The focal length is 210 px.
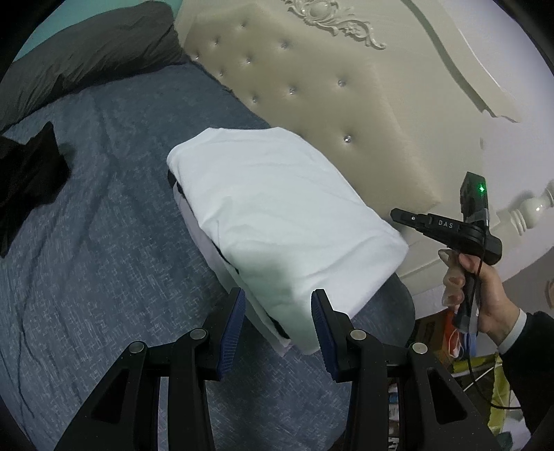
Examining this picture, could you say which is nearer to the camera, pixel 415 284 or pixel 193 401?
pixel 193 401

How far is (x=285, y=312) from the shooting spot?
7.51 inches

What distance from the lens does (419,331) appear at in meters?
1.043

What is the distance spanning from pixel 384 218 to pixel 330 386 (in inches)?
15.69

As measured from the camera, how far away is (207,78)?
0.576 metres

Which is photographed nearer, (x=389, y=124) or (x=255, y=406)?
(x=255, y=406)

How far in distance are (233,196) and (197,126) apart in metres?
0.350

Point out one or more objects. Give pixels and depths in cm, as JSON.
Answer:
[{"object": "blue bedsheet", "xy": [104, 260], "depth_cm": 26.7}, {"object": "folded white shirt", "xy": [277, 215], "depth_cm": 26.0}, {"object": "cream tufted headboard", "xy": [329, 87], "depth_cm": 40.5}]

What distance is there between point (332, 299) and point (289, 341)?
0.097 m

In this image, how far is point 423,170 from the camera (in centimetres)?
37.5

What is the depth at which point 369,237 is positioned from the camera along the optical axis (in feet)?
0.901

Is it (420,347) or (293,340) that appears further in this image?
(293,340)

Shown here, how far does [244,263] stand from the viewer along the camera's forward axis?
8.46 inches

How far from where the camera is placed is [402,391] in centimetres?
6.0

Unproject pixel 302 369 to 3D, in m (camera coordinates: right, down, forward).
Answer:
(0.044, 0.222, 0.311)

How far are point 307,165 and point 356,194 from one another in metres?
0.091

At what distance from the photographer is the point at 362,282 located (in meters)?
0.219

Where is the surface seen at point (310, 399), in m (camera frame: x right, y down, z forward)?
(0.058, 0.275, 0.285)
